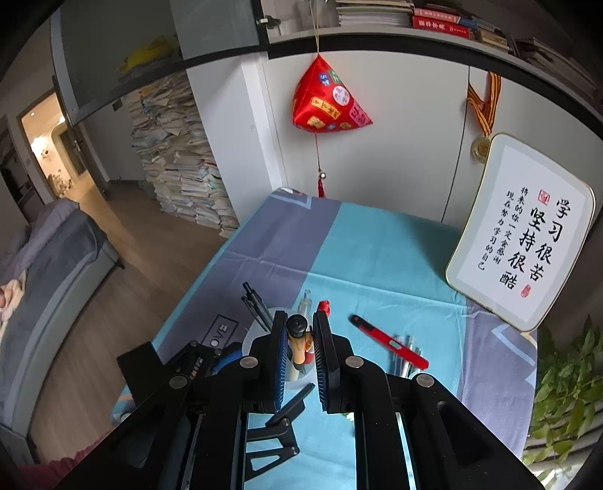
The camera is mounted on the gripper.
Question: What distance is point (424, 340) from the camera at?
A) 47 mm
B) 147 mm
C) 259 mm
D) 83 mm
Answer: C

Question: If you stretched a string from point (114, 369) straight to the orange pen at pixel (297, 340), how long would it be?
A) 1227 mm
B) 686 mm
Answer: A

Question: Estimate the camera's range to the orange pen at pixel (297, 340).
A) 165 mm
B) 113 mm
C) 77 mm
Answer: B

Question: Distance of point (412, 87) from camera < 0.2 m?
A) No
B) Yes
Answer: A

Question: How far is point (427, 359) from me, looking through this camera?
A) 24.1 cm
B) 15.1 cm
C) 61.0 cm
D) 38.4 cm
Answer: A

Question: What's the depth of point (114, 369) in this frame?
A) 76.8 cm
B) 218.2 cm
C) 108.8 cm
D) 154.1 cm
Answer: A

